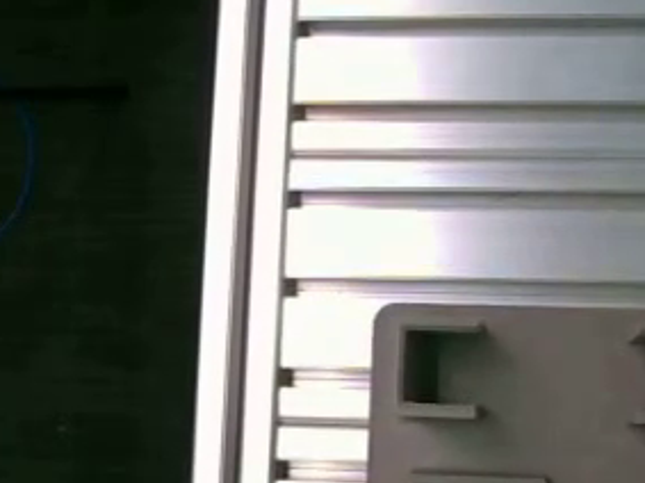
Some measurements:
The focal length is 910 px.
Estimate the distance from the camera to the point at (x=140, y=153). Answer: ~1.5 m.
Is the point at (x=1, y=10) more in the foreground than the point at (x=395, y=213)? Answer yes or no. Answer: No.
How long would a straight line from the point at (x=395, y=213) to the point at (x=140, y=153) be? Answer: ~1.2 m.
Depth reading at the point at (x=260, y=58)? Answer: ~0.4 m.
Can you estimate how far the point at (x=260, y=58) is from the point at (x=1, y=10)? Answer: ~1.3 m.
Estimate the distance from the camera to the point at (x=99, y=128). Answer: ~1.5 m.
The point at (x=349, y=101) is less than 0.7 m from camera, true? Answer yes or no. Answer: Yes.
